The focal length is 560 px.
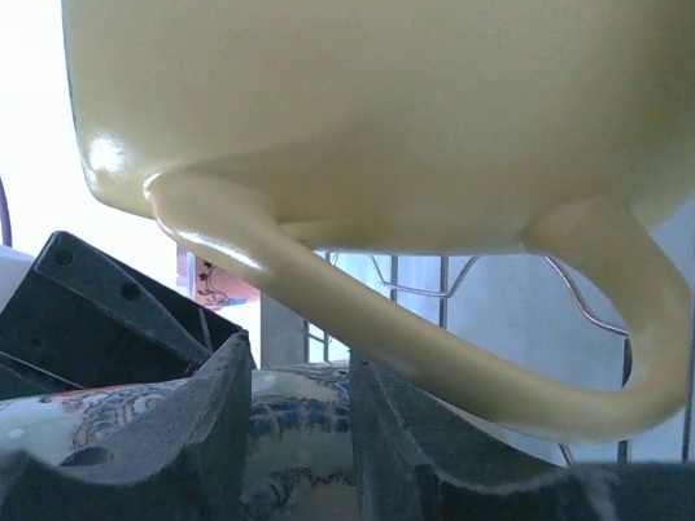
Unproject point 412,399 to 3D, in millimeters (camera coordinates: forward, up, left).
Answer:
(97, -24, -11)

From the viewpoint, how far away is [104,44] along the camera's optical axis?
0.275ft

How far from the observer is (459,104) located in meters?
0.090

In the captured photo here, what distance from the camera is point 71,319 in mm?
250

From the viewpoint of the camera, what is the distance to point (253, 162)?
0.095 metres

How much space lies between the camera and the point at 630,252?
0.320 feet

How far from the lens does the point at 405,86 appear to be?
88 millimetres

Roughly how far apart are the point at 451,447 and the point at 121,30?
0.254 feet

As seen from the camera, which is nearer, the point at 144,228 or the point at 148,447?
the point at 148,447

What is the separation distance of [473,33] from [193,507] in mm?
77

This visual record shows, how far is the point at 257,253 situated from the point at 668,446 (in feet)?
0.451

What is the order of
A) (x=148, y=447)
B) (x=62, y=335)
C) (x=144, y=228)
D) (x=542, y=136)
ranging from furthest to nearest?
(x=144, y=228), (x=62, y=335), (x=542, y=136), (x=148, y=447)

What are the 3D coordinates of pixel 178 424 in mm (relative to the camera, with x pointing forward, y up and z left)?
(83, -25, 26)

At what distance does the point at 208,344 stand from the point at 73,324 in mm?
63

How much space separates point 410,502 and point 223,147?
0.206ft

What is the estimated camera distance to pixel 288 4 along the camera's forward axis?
83 mm

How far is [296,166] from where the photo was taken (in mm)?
95

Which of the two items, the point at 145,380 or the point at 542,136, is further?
the point at 145,380

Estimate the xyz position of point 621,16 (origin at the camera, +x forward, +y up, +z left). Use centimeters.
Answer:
(8.7, 3.6, -4.1)

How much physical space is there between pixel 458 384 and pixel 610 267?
0.107 feet

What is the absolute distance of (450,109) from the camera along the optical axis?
0.295ft

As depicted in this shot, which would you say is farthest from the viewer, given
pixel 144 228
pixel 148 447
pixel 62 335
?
pixel 144 228
